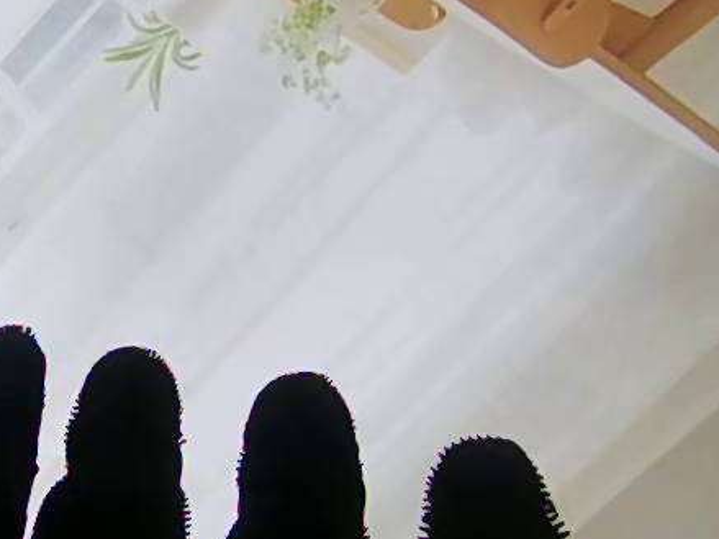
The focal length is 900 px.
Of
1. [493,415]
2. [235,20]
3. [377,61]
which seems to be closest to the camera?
[493,415]

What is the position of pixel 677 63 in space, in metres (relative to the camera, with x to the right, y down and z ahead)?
(0.150, -0.103, 0.509)

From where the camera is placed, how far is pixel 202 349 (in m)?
0.53

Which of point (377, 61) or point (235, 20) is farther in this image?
point (235, 20)

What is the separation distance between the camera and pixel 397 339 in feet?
1.68

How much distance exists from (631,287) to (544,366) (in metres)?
0.06

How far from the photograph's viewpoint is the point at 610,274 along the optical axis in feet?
1.63

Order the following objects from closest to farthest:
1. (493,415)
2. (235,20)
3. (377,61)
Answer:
(493,415) < (377,61) < (235,20)

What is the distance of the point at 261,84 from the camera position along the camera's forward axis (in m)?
0.56

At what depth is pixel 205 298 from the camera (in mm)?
539

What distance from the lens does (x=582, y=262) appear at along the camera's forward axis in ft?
1.64

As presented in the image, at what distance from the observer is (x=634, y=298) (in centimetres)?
49.3

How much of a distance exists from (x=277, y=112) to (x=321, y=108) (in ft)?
0.09

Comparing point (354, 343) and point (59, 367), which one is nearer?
point (354, 343)

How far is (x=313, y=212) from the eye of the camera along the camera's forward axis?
53.2 centimetres

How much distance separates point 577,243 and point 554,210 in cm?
2.0

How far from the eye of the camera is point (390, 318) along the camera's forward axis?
513mm

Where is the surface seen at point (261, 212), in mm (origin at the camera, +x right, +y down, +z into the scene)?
(-59, -34, 540)

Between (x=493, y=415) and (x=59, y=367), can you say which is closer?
(x=493, y=415)

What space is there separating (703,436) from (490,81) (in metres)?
0.20

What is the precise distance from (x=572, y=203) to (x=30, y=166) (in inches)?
13.49

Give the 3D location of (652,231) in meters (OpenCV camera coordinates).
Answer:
(0.136, -0.018, 0.498)

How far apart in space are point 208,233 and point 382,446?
160 millimetres
